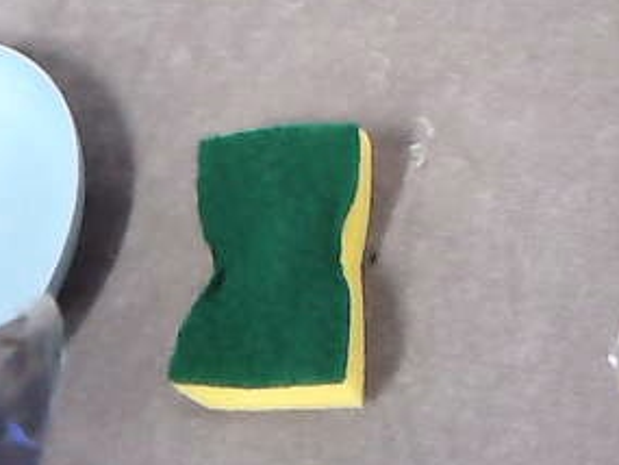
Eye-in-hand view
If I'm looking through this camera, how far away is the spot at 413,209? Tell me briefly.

The depth of the spot at 413,209 is 0.38m.

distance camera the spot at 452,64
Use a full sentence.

Relative to the camera, the spot at 452,64 sits at a depth of 0.40m.

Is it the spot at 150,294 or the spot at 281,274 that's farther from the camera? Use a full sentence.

Ranking the spot at 150,294 and the spot at 281,274 by depth, the farther comes out as the spot at 150,294.

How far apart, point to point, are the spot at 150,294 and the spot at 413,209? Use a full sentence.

distance from the spot at 150,294 to the spot at 413,209 is roughly 0.11m

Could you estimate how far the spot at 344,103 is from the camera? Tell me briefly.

Measured from the camera, the spot at 344,103 is 0.41m away.

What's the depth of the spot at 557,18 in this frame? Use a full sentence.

Looking through the camera, the spot at 557,18 is about 0.39m away.

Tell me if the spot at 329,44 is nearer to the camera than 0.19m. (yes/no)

no

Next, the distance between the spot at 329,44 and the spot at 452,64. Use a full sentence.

Measured point to point, the spot at 329,44 and the spot at 452,64 are 0.06m apart.

